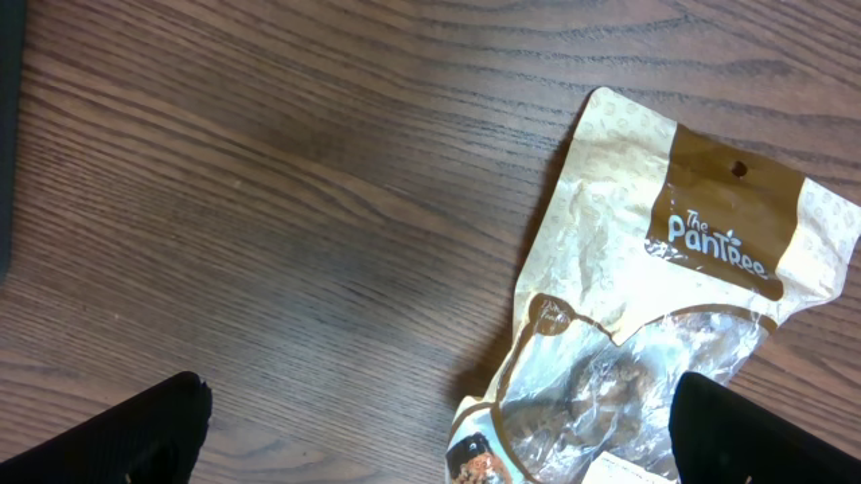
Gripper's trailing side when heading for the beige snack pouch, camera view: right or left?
Left.
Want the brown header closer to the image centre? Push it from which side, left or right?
Right.
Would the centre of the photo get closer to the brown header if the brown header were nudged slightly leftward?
Yes.
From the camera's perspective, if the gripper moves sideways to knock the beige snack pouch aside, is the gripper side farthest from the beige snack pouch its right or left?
Left.
